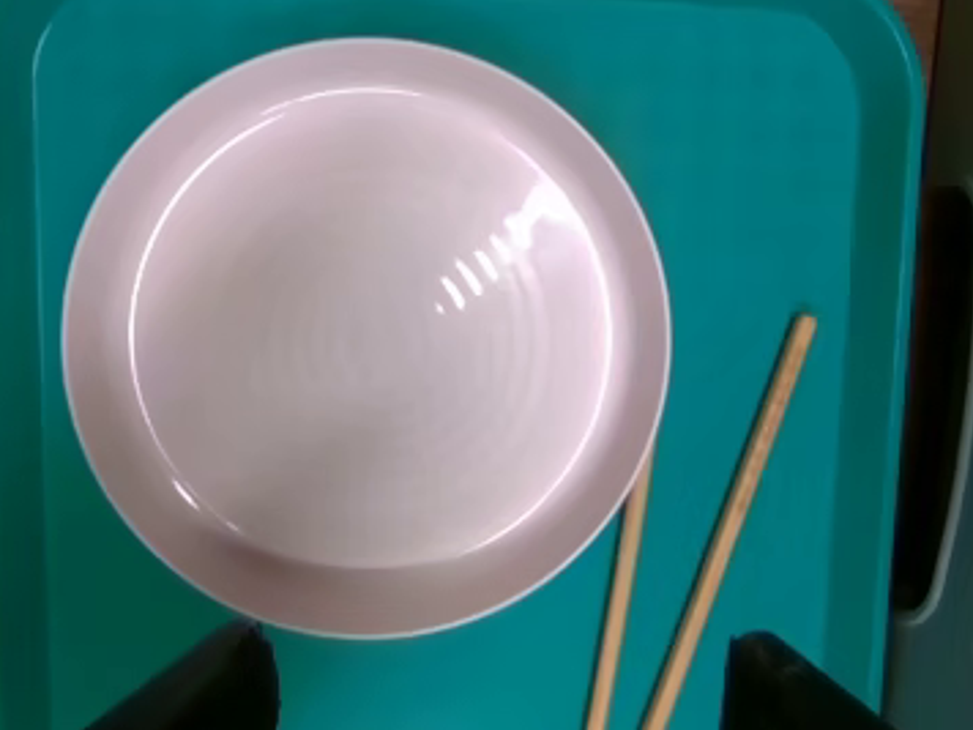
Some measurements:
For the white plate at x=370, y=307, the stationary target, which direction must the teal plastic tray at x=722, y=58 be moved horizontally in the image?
left
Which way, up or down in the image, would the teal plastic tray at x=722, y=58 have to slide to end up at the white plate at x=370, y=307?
down
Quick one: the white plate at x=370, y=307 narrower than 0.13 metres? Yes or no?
no
